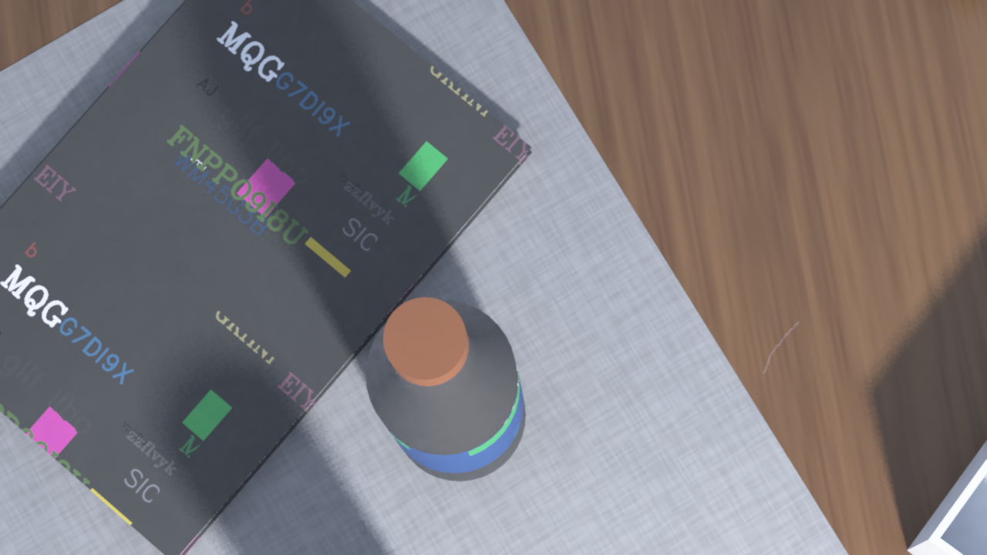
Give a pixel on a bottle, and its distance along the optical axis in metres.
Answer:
(447, 388), 0.891 metres

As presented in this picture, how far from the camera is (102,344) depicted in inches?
42.85

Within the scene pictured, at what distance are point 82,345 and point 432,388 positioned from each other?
10.35 inches

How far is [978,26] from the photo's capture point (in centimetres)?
111.0

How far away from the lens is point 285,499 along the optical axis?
3.557 ft

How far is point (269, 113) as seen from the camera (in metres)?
1.104

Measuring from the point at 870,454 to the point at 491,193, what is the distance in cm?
20.8

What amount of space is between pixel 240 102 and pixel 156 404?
0.473 feet

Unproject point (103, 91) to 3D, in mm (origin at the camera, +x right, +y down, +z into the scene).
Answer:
(-180, -86, 1110)

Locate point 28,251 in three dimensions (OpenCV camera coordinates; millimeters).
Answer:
(-213, -12, 1097)

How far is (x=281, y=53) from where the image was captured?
110.9 centimetres

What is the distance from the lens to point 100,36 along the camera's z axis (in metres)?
1.126

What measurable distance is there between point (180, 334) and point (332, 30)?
15.7cm

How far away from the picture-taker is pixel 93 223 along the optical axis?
1099 millimetres

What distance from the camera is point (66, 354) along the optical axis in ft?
3.570
